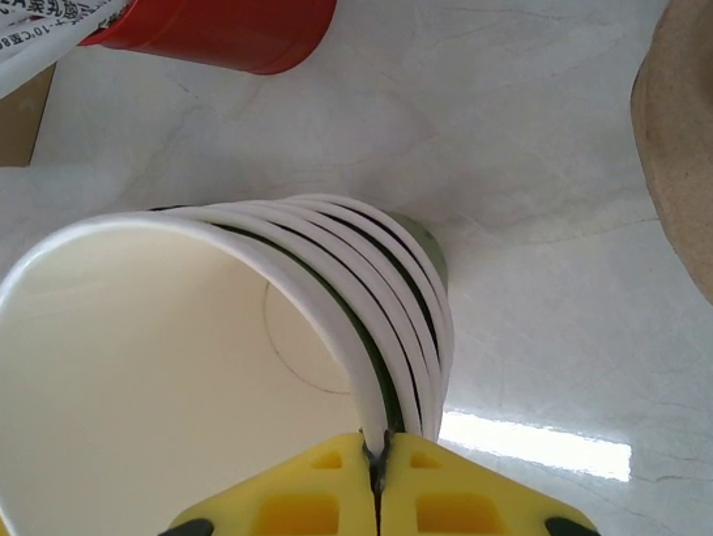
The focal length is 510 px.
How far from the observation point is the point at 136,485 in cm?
13.1

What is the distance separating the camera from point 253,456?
0.155 meters

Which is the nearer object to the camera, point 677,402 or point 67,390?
point 67,390

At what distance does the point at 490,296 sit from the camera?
0.265m

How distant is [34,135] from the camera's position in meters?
0.396

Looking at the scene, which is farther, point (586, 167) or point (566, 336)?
point (566, 336)

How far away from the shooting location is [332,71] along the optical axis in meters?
0.277

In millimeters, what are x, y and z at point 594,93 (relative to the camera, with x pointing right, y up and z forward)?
(106, 77, 224)

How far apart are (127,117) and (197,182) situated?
7.3 cm

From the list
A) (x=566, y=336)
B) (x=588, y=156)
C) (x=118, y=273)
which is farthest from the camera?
(x=566, y=336)

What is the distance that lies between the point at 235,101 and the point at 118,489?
0.787 feet

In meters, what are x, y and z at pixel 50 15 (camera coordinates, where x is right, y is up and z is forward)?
(-0.095, 0.079, 0.161)

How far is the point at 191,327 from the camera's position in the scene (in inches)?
6.04

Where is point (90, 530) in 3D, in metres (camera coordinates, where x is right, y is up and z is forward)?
(-0.061, -0.060, 0.118)

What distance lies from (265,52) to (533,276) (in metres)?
0.175

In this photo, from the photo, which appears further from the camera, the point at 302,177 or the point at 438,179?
the point at 302,177

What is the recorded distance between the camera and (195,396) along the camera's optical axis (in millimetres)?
154

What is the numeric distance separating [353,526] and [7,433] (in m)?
0.088

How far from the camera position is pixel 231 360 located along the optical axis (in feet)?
0.554

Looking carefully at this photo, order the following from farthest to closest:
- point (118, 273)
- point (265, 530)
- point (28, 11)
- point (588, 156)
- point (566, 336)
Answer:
point (566, 336) > point (588, 156) > point (28, 11) > point (118, 273) > point (265, 530)

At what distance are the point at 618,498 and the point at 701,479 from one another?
0.040 metres

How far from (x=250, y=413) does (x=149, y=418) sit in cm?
3.4

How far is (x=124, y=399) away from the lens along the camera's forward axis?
0.444ft
